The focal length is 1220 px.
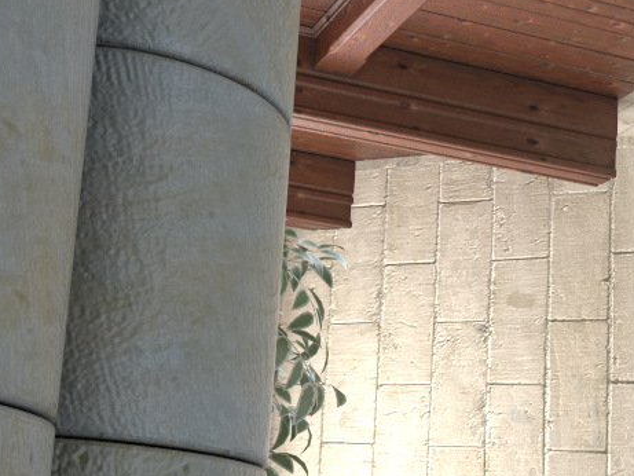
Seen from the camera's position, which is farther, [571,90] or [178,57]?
[571,90]

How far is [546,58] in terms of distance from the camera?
5573 mm

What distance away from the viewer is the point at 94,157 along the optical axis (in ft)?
2.33

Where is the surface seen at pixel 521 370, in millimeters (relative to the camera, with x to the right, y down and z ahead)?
(1064, 690, 6308)

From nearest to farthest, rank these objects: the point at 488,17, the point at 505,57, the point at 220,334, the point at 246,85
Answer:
the point at 220,334, the point at 246,85, the point at 488,17, the point at 505,57

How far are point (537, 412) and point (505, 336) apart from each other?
439mm

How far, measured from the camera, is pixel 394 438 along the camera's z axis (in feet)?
21.3

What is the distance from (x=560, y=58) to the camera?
5566mm

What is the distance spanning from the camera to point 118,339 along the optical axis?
27.0 inches

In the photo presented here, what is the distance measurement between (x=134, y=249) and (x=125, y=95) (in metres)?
0.09

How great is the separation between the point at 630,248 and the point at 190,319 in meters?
5.80

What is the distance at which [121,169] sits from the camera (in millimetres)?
710

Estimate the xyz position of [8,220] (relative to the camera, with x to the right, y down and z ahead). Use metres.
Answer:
(-0.14, -0.01, 0.55)

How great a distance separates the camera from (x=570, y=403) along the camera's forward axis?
616 centimetres

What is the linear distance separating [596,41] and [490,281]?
1587 mm

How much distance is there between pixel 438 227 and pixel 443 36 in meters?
1.55

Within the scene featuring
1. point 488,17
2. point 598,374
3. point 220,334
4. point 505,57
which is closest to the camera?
point 220,334

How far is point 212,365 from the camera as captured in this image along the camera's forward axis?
2.35 feet

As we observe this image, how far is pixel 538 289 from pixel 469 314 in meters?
0.39

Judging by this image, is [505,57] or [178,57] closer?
[178,57]

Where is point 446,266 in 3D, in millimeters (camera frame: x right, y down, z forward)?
(702, 156, 6645)

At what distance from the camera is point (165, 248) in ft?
2.33

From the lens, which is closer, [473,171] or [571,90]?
[571,90]
